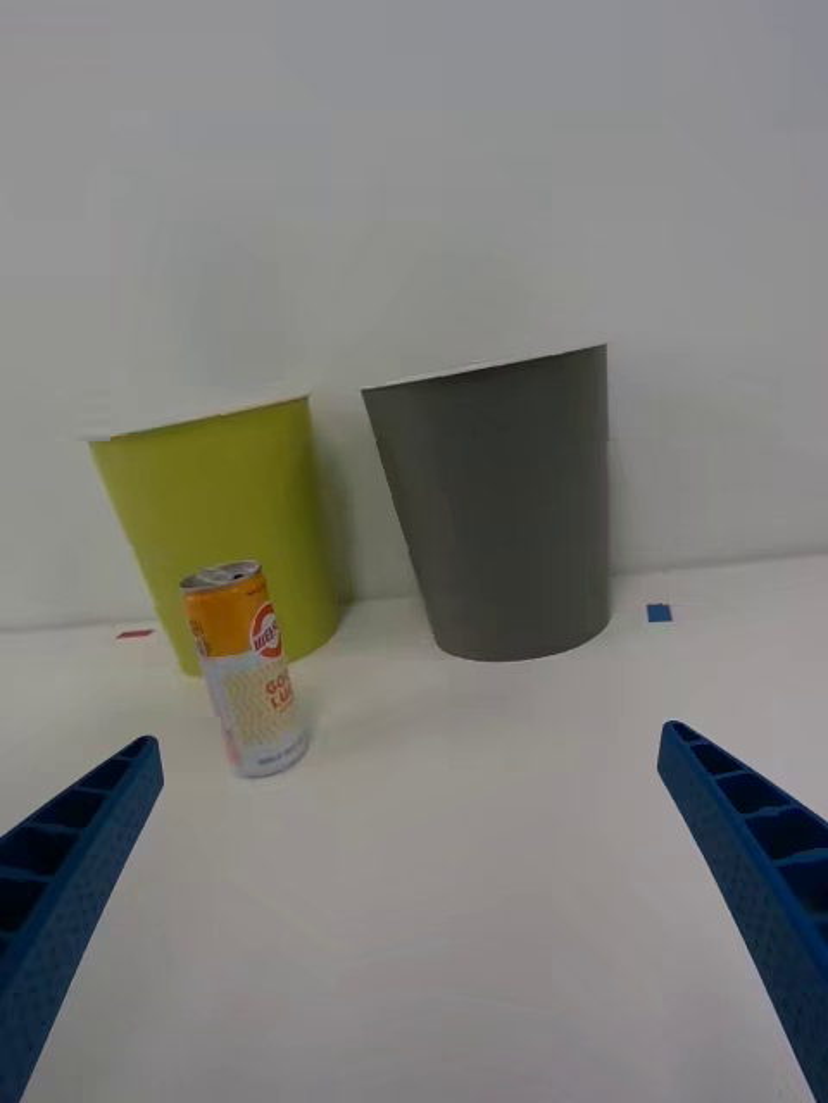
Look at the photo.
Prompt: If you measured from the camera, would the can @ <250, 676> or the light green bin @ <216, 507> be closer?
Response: can

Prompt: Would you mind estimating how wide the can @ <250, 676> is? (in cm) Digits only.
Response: 5.3

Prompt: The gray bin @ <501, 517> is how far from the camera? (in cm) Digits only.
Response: 49.5

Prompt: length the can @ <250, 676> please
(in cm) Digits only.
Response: 13.9

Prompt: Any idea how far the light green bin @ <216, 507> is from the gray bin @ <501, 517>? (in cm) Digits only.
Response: 23.1

